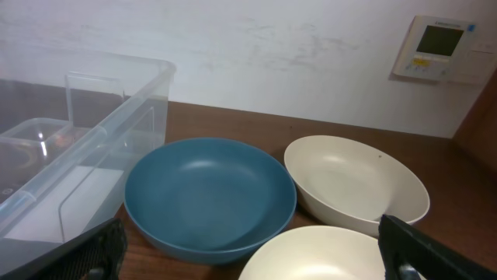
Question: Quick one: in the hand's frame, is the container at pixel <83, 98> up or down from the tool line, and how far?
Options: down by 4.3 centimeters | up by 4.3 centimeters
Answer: down by 4.3 centimeters

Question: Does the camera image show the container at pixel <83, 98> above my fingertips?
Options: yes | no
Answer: yes

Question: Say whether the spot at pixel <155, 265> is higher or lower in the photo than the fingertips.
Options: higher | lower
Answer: lower

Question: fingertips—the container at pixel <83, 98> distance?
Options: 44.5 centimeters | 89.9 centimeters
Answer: 44.5 centimeters

